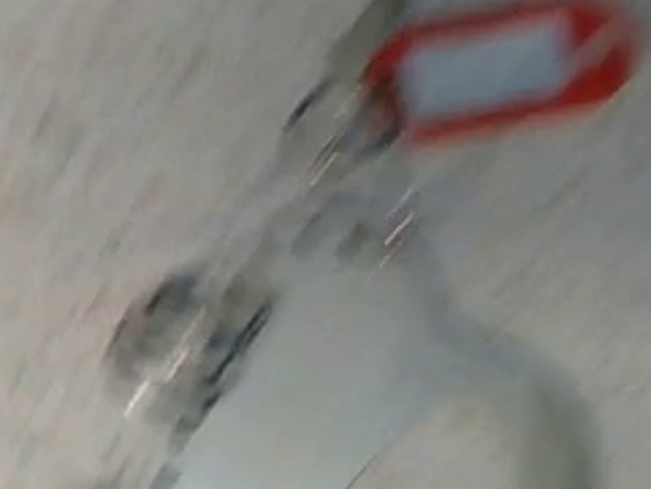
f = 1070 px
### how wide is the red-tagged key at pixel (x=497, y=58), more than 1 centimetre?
Yes.

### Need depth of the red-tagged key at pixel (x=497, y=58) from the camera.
Close to 203 millimetres.

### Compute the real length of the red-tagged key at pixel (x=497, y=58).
around 50 millimetres

